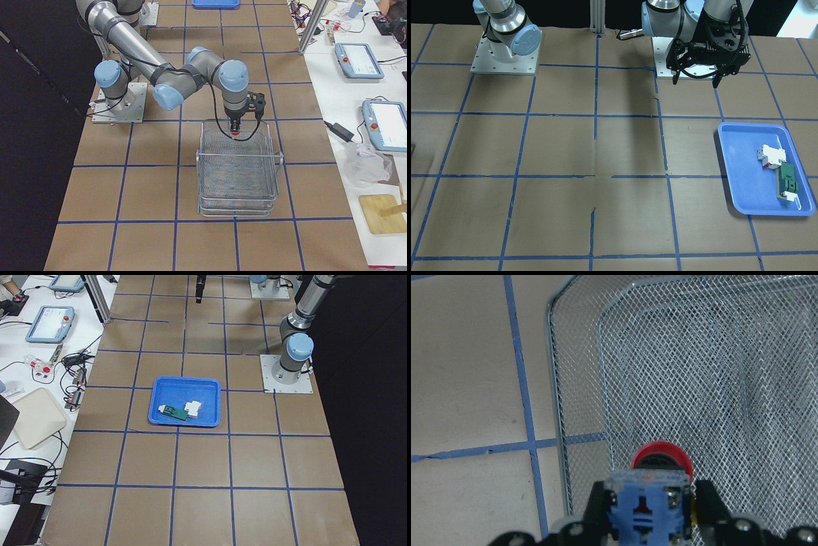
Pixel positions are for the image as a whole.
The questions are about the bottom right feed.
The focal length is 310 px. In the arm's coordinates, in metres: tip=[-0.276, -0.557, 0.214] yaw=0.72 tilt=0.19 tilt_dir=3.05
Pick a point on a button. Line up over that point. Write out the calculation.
Button: pixel (660, 457)
Going straight down, the gripper lands at: (651, 501)
Error right in the image ≈ 0.003 m
Error up in the image ≈ 0.016 m
Image right, in the arm's axes = (cos(yaw), sin(yaw)) = (cos(0.72), sin(0.72)) = (0.752, 0.659)
Image up, in the arm's axes = (-sin(yaw), cos(yaw)) = (-0.659, 0.752)
Move = error right × image right + error up × image up = 0.003 × (0.752, 0.659) + 0.016 × (-0.659, 0.752) = (-0.008, 0.014) m
Target = tip + move = (-0.276, -0.557) + (-0.008, 0.014) = (-0.284, -0.543) m
Distance to move = √((-0.008)² + 0.014²) = 0.016 m
Already lined up (within 0.02 m)? 0.016 < 0.02, so yes
